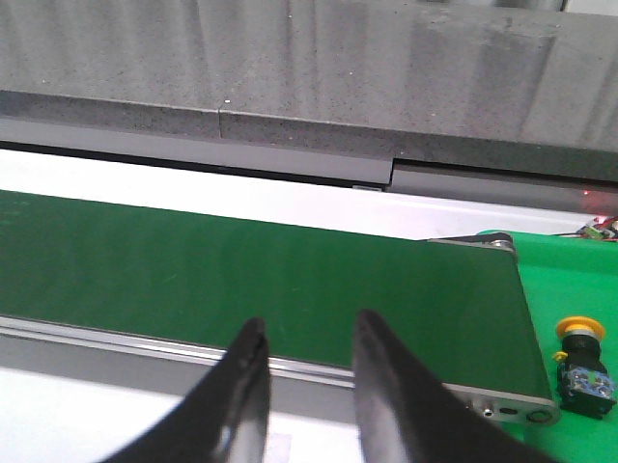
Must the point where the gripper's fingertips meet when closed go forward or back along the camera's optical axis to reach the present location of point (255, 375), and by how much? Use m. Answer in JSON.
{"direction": "back", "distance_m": 0.026}

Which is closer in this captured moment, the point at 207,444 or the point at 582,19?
the point at 207,444

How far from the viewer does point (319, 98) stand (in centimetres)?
62.1

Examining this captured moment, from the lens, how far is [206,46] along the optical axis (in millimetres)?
766

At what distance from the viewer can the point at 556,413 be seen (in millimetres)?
319

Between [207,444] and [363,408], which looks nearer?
[207,444]

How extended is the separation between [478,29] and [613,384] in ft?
2.347

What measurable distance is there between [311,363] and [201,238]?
0.162m

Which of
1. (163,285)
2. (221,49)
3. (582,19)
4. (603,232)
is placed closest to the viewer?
(163,285)

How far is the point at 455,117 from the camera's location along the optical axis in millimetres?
594

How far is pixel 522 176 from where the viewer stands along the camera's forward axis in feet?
1.938

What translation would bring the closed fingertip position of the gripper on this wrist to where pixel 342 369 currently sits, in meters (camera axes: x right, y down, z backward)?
(0.023, 0.073, -0.218)

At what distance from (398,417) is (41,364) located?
423mm

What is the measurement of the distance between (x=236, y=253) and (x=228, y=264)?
0.016m

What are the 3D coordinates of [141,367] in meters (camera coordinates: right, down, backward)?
(-0.141, 0.126, -0.409)

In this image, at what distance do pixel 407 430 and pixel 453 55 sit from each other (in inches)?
31.49

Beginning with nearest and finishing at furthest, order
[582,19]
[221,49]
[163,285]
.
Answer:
[163,285], [221,49], [582,19]

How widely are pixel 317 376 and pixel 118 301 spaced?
0.166 meters

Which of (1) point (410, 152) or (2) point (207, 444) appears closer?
(2) point (207, 444)

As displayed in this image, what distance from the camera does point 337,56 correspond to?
2.476 feet

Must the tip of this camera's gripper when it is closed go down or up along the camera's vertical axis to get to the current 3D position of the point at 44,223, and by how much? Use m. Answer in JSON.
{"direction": "up", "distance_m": 0.029}

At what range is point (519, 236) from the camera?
0.512 meters

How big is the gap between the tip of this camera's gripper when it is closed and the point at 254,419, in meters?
0.030

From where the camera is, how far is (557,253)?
0.507 meters

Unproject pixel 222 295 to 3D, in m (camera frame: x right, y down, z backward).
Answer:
(-0.067, 0.061, -0.383)

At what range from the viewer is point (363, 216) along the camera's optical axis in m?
0.583

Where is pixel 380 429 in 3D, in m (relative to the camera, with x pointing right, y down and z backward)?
(0.014, 0.038, -0.088)
